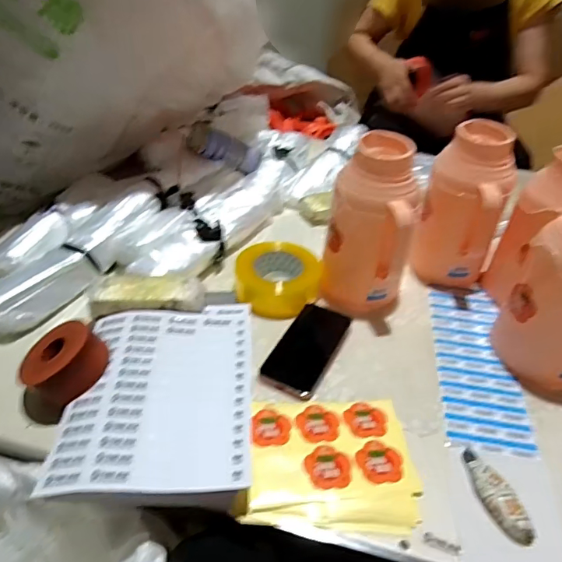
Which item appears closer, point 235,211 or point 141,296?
point 141,296

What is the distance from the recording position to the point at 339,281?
29.41 inches

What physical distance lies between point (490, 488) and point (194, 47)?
795 millimetres

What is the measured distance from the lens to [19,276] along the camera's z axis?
0.70 metres

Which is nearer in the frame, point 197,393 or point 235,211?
point 197,393

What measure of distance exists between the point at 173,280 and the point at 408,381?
1.186 ft

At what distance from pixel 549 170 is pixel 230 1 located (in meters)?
0.56

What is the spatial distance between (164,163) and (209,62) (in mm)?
212

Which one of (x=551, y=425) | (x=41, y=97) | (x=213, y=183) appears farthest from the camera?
(x=213, y=183)

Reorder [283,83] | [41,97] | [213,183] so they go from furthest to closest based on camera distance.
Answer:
[283,83], [213,183], [41,97]

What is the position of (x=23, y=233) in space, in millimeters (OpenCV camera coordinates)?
(-426, -79, 794)

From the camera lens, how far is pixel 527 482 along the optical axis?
540 mm

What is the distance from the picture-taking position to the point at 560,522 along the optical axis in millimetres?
517

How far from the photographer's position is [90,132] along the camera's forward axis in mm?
892

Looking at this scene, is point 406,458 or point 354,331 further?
point 354,331

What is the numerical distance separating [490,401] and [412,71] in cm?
90.2

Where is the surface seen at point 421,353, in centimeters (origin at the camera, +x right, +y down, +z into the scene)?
(20.2, 10.3, 68.8)

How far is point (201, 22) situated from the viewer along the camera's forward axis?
79.7 centimetres

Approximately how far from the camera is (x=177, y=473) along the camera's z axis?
496 millimetres

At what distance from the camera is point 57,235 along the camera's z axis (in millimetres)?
792

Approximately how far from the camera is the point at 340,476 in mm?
528

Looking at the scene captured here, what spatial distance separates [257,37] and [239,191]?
278 mm

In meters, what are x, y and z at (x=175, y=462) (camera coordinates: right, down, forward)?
(-0.111, 0.191, 0.503)
